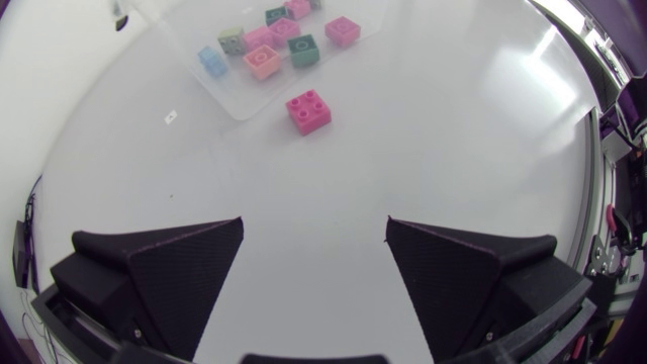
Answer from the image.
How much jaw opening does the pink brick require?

34 millimeters.

